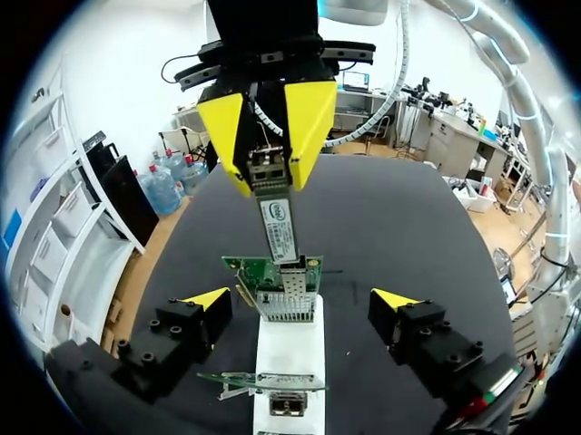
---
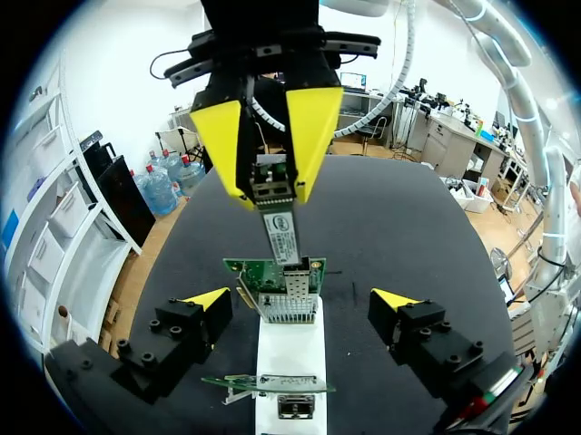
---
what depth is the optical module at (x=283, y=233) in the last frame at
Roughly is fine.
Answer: Approximately 0.1 metres
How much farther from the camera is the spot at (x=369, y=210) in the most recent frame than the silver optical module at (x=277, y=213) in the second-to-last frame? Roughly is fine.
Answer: 0.3 metres
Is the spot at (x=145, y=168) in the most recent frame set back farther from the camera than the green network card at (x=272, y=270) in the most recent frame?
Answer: Yes
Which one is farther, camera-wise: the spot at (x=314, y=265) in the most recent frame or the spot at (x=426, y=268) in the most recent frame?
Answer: The spot at (x=426, y=268) in the most recent frame
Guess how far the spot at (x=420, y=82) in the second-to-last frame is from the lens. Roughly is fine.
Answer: Approximately 1.8 metres
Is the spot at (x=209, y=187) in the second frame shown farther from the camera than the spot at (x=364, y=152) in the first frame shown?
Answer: No
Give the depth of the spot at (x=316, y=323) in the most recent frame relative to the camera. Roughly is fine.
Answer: Approximately 0.2 metres
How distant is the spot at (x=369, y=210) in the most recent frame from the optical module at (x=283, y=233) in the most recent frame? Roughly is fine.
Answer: Approximately 0.3 metres
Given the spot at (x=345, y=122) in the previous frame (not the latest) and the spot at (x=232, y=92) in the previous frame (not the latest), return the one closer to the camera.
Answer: The spot at (x=232, y=92) in the previous frame (not the latest)
